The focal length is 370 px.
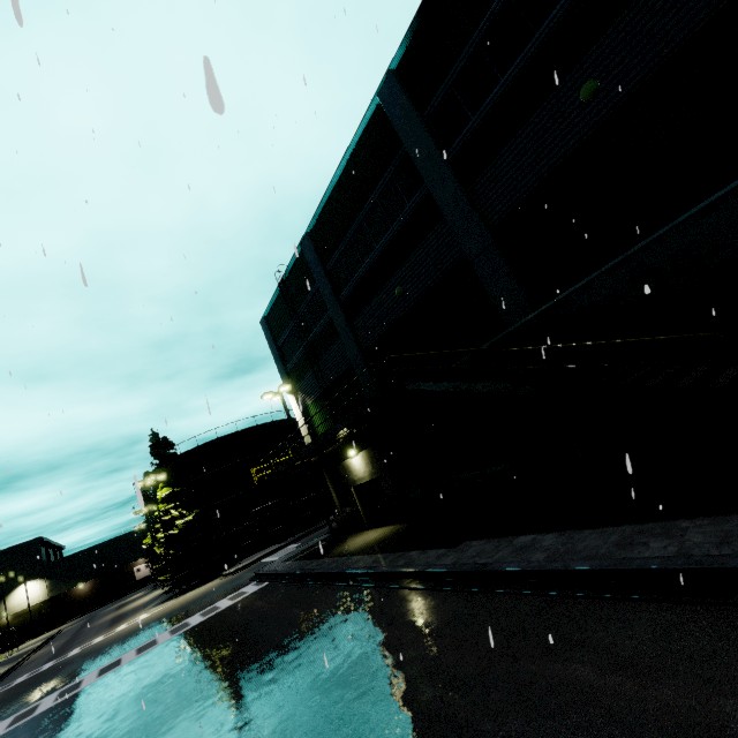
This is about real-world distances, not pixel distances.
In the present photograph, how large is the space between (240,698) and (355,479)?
40.7 feet

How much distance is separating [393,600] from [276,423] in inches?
1367

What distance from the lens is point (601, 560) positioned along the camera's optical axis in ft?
20.3

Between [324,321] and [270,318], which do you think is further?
[270,318]

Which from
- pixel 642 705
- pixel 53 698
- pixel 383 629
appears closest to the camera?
pixel 642 705

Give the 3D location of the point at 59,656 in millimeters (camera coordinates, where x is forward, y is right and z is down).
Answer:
(26922, -22589, 20991)

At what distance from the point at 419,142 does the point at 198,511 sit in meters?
33.8

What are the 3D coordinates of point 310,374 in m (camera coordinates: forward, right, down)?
(21.72, -3.43, 0.31)

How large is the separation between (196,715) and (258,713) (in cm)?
218

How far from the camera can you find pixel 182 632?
653 inches

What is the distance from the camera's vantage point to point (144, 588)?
226ft

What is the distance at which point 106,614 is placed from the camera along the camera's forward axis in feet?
156

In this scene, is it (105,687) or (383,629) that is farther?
(105,687)

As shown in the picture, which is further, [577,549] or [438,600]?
[438,600]

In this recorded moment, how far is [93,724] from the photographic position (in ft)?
32.9

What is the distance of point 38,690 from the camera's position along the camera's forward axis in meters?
18.1

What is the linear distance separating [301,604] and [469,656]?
28.4 ft

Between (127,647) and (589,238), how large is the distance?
26790 mm

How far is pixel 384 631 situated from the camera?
7879mm

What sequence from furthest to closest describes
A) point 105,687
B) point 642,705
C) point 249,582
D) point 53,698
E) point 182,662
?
point 249,582, point 53,698, point 105,687, point 182,662, point 642,705

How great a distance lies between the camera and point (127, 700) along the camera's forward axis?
35.4 feet

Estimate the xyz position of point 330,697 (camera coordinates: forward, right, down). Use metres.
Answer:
(6.33, -0.66, 5.63)

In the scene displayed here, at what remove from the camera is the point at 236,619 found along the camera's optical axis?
47.6 feet
